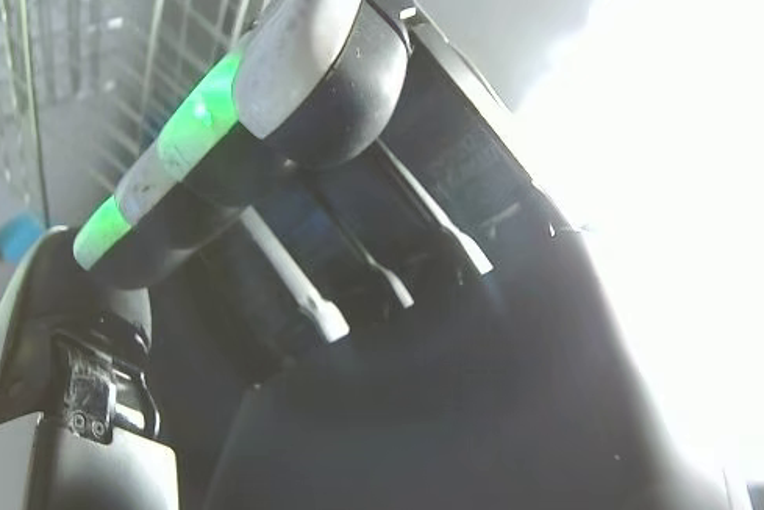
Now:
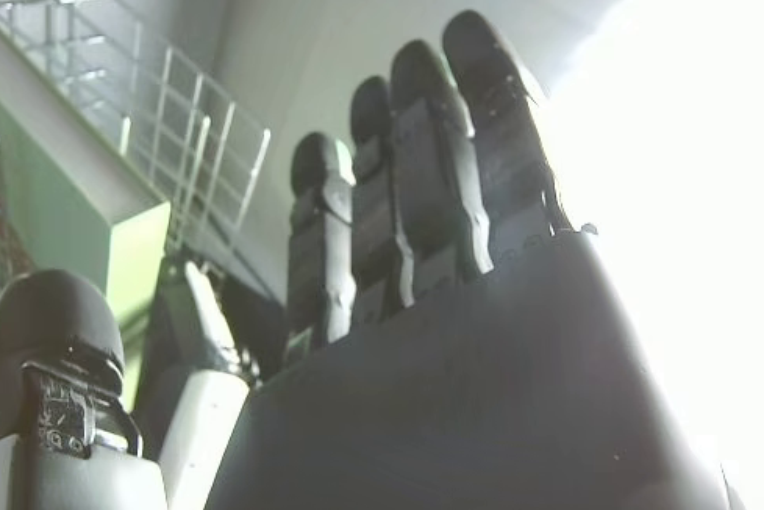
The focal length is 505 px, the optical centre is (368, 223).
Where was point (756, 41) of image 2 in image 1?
out of view
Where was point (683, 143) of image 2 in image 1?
out of view
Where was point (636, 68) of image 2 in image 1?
out of view
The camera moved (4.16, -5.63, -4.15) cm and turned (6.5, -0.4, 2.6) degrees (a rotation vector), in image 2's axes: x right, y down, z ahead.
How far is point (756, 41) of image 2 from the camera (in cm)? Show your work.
In image 1: out of view, so can't triangulate
Depth ≈ 31.6 cm
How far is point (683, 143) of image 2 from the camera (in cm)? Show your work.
In image 1: out of view, so can't triangulate
Depth ≈ 35.8 cm
